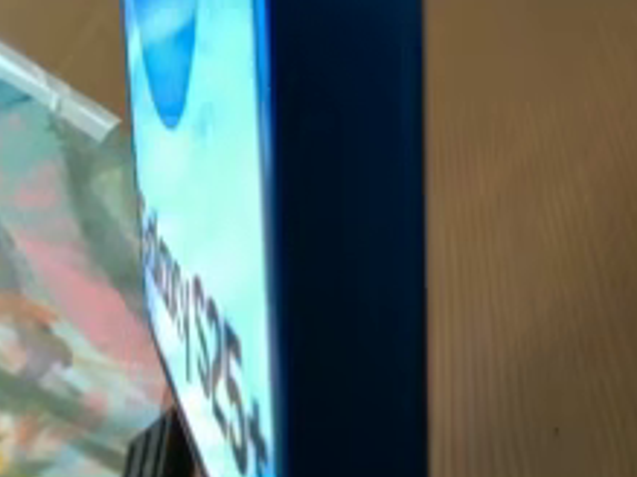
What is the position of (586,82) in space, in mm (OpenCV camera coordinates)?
(133, -79, 497)

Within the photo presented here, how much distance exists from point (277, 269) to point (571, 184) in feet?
1.42

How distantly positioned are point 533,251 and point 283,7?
0.42m

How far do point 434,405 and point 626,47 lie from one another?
199 millimetres

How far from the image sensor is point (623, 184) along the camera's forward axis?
42.7 centimetres

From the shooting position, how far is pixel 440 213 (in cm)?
54.2

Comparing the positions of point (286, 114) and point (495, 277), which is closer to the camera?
point (286, 114)

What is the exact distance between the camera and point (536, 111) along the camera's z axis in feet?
1.71

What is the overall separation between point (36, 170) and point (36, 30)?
18.0 cm

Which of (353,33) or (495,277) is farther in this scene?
(495,277)

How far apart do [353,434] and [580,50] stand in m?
0.50

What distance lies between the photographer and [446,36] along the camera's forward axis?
665 mm

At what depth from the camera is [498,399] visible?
1.362ft

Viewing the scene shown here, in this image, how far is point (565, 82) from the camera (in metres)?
0.51

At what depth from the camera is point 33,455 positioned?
1.30 meters

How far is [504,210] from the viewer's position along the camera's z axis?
0.49 metres

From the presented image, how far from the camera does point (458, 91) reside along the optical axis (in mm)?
607

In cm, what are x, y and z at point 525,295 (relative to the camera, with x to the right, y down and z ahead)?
(9.1, 2.6, 44.0)

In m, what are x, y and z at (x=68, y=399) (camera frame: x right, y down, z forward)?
(-0.333, 0.214, 1.221)
